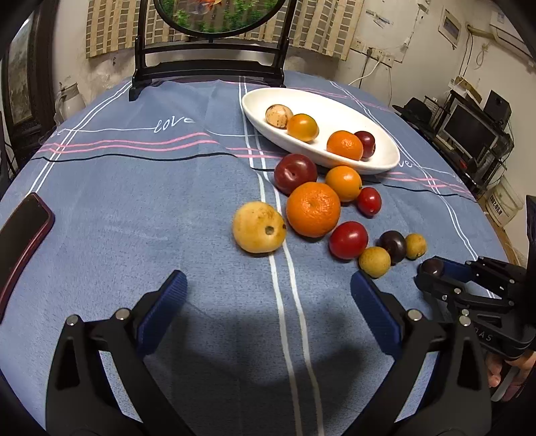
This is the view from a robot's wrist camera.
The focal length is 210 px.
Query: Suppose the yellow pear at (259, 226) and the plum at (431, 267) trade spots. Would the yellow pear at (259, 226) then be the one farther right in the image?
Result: Yes.
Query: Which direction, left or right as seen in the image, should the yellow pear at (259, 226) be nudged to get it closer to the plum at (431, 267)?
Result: Right.
